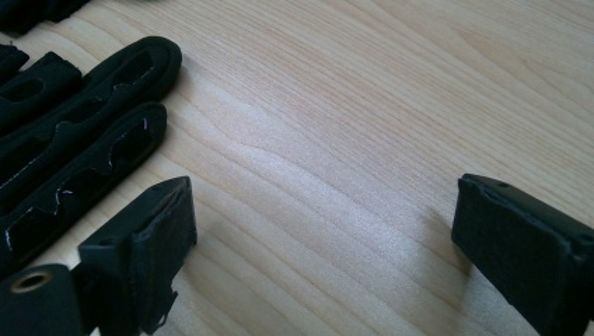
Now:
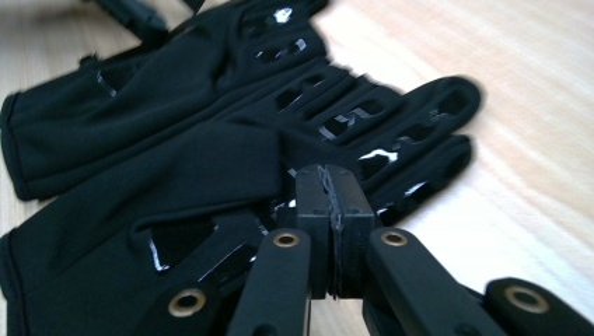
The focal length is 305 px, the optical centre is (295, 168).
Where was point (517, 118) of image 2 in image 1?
[225, 71]
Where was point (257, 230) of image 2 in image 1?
out of view
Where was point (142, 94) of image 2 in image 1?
out of view
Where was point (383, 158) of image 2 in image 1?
[30, 153]
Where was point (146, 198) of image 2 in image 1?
out of view
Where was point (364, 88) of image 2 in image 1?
[40, 72]
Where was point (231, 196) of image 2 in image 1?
out of view
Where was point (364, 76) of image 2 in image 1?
[53, 58]
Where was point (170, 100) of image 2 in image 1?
out of view
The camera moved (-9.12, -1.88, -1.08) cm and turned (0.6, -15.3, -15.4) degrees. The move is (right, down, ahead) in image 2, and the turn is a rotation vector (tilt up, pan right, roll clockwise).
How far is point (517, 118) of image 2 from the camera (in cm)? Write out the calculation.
Match in image 1: (225, 71)
Lens distortion: small
With the camera's turn undone = (225, 71) rotated by (-0.6, 15.3, 15.4) degrees = (334, 72)
Shift in x = 334 - 517 = -183 px
Pixels from centre = 334 - 295 = 39 px
Depth = (focal length · move right - pixels from centre · move ahead) / shift = (305 · (-9.12) - 39 · (-1.08)) / (-183) = (-2781.6 - (-42.12)) / (-183) = -2739.48 / (-183) = 15.0 cm
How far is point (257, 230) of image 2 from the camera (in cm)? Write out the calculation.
Match in image 1: out of view, so can't triangulate
Estimated depth ≈ 11.8 cm
